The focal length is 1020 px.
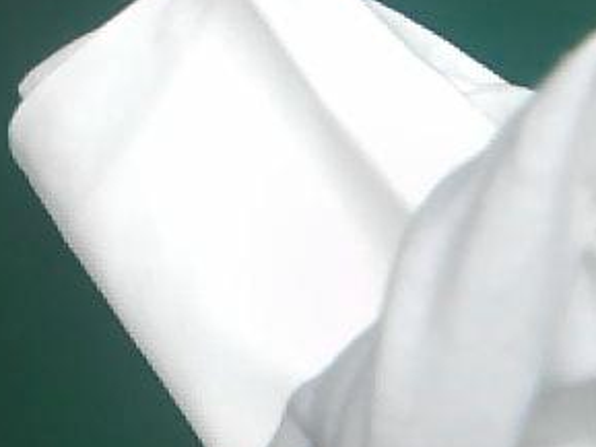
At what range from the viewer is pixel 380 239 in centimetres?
30.9

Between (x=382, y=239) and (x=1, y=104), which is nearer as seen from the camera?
(x=382, y=239)

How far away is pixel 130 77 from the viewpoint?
1.237 feet

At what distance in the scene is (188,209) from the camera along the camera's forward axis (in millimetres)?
347

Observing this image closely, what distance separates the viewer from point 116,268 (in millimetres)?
357

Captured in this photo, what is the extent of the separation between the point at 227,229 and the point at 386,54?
0.252 ft

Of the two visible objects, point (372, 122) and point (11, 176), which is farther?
point (11, 176)

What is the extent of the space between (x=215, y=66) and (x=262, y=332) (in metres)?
0.098

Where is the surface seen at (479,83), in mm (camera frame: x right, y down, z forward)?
(57, -44, 321)

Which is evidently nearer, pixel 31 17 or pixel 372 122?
pixel 372 122

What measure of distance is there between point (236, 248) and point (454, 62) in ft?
0.306

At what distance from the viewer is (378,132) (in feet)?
1.027

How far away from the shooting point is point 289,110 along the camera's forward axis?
33.8 cm

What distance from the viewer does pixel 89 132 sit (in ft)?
1.230

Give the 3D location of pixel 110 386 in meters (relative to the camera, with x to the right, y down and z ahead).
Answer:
(-0.068, 0.060, 0.377)

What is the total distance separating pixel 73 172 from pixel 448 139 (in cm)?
14.5

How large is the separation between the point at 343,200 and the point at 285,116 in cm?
3.9

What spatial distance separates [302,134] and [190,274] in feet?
0.195

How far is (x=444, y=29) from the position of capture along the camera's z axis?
1.148 feet

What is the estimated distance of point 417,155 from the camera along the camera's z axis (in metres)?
0.305

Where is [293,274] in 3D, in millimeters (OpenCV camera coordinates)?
(-1, 16, 324)
